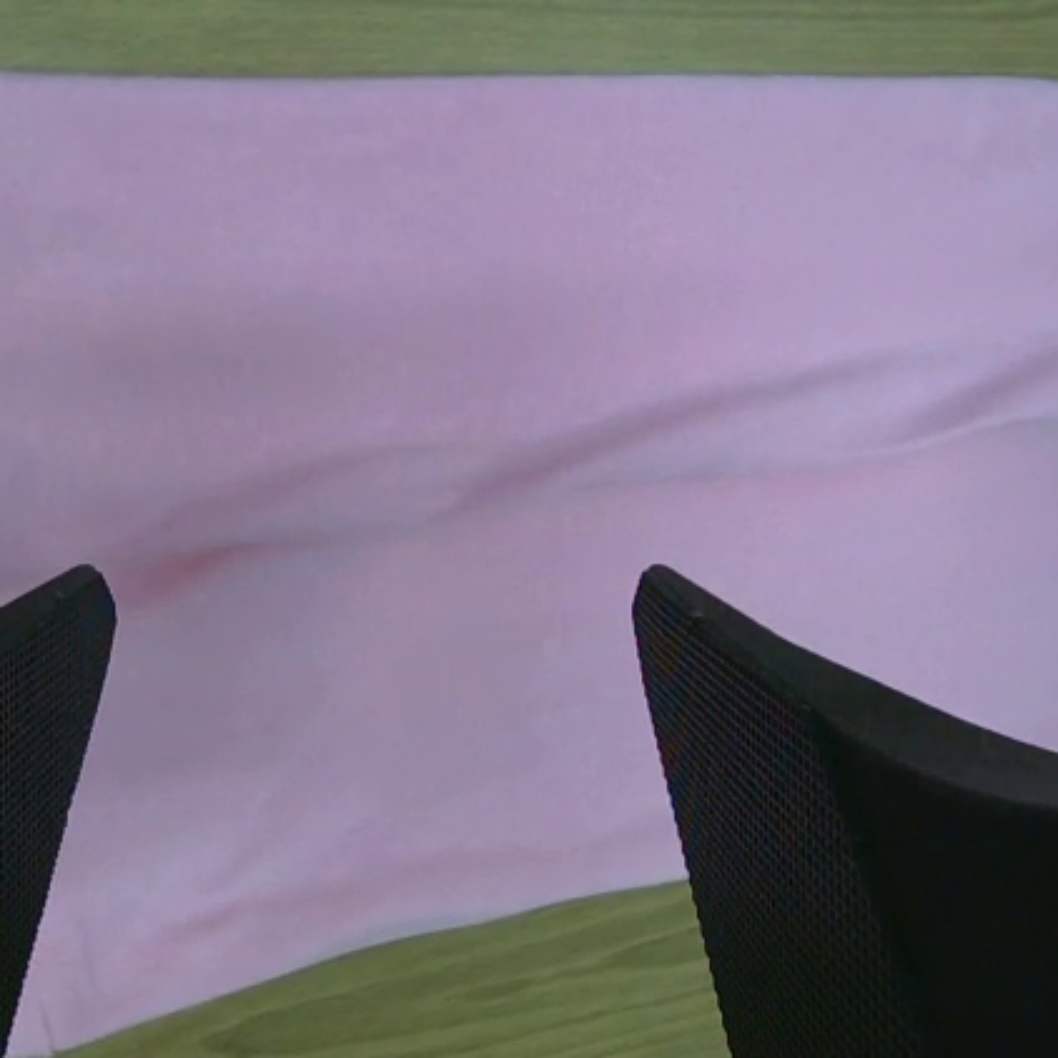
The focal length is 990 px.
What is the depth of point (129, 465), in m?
0.23
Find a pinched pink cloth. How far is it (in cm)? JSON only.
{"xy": [369, 367], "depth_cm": 23.8}
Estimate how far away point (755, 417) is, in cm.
26.3
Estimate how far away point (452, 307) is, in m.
0.24
